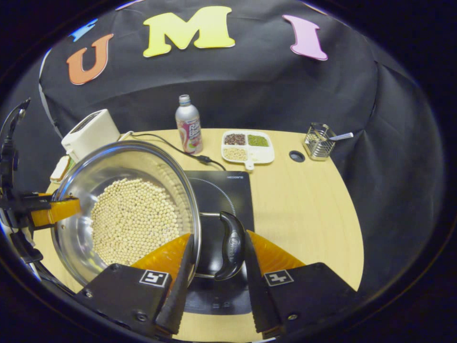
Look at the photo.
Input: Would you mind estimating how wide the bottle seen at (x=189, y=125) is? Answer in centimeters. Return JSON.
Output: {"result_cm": 6.1}
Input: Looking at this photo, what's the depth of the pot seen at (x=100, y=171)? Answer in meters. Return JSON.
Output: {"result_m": 0.208}
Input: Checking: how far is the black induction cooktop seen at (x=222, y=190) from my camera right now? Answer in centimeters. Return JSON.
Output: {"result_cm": 31.2}
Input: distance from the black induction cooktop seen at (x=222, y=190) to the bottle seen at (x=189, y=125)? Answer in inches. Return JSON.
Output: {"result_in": 8.2}
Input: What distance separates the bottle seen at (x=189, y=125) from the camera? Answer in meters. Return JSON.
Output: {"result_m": 0.374}
